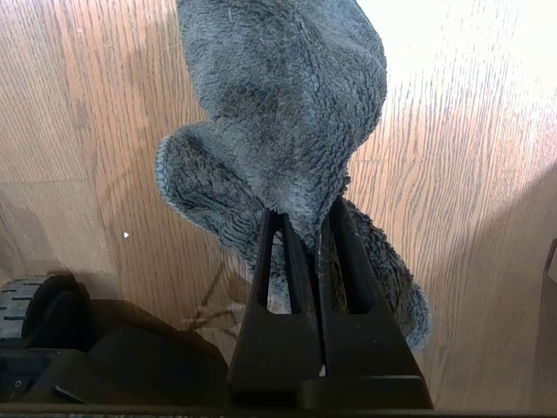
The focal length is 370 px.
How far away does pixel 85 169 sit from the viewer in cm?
47.6

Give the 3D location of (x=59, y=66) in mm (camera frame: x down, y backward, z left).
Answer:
(-164, -422, 252)

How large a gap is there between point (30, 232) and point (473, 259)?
2.057 ft

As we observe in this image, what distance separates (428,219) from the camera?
500 mm

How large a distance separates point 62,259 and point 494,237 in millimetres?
613

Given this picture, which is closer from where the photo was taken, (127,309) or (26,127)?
(26,127)

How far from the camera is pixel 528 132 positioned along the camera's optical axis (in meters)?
0.453

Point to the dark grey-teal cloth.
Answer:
(284, 98)

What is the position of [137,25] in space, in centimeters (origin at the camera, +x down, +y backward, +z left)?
(-20.0, -40.2, 15.3)

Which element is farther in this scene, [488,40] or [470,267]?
[470,267]

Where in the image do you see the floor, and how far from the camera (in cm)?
(46,115), 44.7 cm

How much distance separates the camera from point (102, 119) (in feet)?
1.471

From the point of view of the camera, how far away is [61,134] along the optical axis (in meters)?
0.456

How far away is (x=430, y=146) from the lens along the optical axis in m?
0.458

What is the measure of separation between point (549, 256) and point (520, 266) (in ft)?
0.132

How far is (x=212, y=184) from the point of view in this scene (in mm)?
148

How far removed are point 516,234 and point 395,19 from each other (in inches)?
13.01

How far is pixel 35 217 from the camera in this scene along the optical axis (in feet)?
1.656
